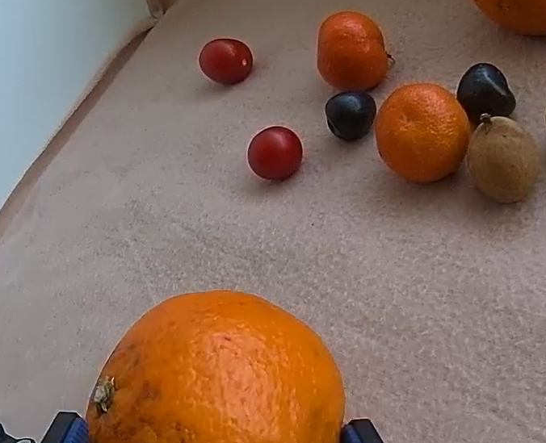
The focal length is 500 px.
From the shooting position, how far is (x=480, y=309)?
0.475 ft

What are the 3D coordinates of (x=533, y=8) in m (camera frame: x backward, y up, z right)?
(-0.179, 0.095, 0.113)

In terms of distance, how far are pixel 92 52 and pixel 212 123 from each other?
0.670ft

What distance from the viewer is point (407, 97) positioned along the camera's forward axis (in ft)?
0.573

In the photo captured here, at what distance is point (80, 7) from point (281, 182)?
0.975ft

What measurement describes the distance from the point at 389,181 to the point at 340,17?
89 millimetres

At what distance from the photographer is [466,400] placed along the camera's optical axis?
13.0 centimetres

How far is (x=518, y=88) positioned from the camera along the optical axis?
0.628 ft

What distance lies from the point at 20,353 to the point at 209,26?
280mm

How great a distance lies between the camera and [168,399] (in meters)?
0.097

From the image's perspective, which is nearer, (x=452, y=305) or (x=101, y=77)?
(x=452, y=305)

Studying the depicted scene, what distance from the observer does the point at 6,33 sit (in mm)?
352

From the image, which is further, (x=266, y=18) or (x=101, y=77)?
(x=101, y=77)

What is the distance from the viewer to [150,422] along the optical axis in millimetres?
96

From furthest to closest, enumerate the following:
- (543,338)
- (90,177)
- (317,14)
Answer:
(90,177), (317,14), (543,338)

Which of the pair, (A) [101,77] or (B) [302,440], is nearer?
(B) [302,440]

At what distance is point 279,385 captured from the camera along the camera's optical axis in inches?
4.00

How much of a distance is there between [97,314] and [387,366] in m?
0.154

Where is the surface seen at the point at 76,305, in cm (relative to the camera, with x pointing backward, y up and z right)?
(-25.1, -4.4, -10.6)

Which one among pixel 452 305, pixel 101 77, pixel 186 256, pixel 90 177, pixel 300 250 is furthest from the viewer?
pixel 101 77

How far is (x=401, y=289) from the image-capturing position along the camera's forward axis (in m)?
0.164

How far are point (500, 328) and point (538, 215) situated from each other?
0.045 metres

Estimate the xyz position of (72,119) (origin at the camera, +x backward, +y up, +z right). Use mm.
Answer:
(-407, 94, -172)
